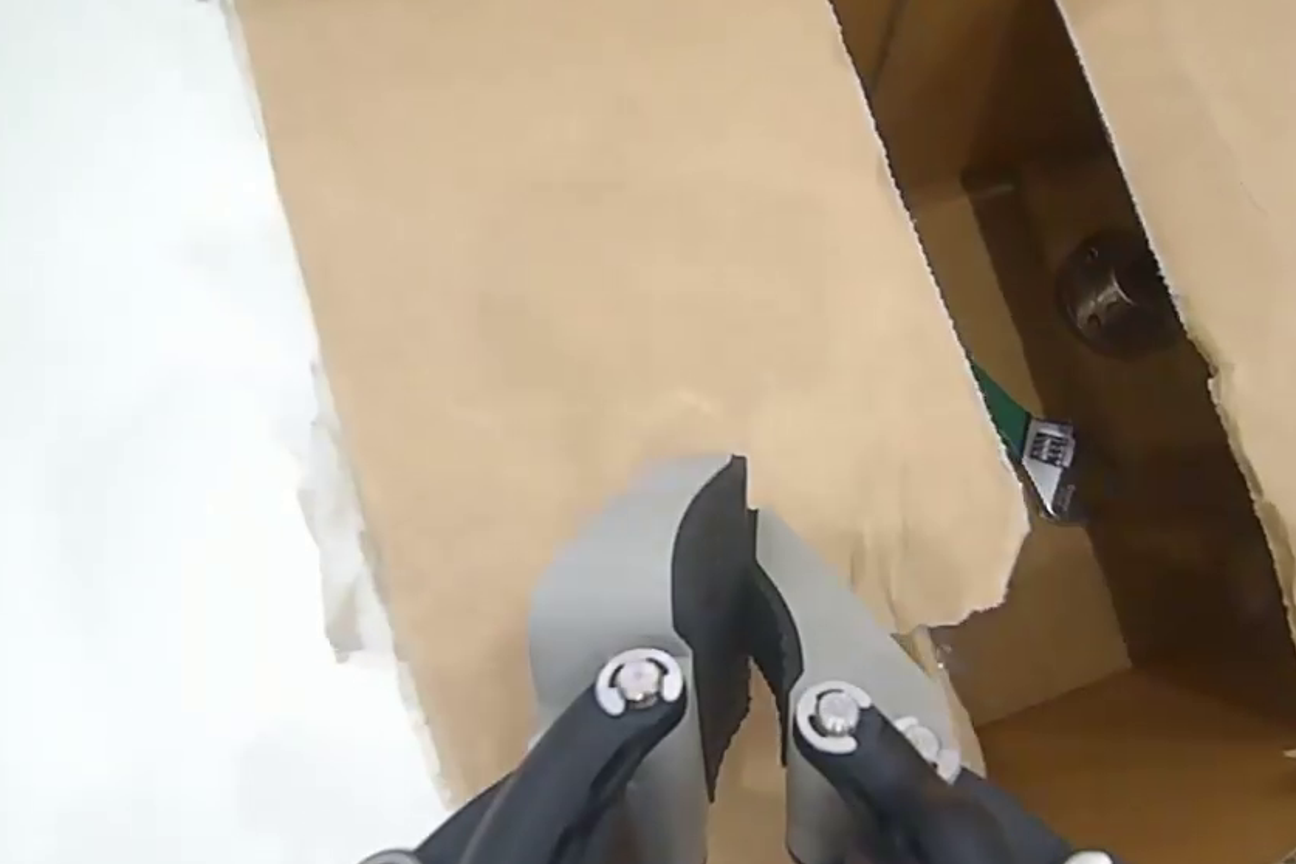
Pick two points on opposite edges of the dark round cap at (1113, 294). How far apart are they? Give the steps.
Real span ≈ 5.5 cm
Edge pixels: (1092, 237), (1137, 356)
Apparent span = √((1137 - 1092)² + (356 - 237)²) = 127 px
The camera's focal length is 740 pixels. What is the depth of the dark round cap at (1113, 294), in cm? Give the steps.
Distance from the camera = focal length × real span / apparent span = 740 × 5.5 / 127 = 32.0 cm
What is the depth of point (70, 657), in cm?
26.6
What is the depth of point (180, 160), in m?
0.290
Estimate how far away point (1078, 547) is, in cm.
30.9
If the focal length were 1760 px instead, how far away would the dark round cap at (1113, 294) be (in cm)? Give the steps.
Distance from the camera = focal length × real span / apparent span = 1760 × 5.5 / 127 = 76.2 cm
